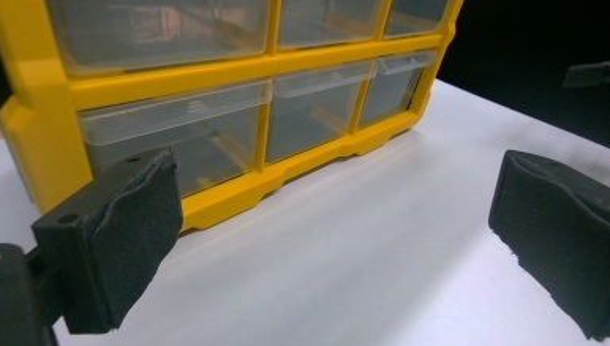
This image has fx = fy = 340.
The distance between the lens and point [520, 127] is 529 millimeters.
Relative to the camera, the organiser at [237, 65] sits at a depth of 212 millimeters.
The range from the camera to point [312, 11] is 239 millimeters.
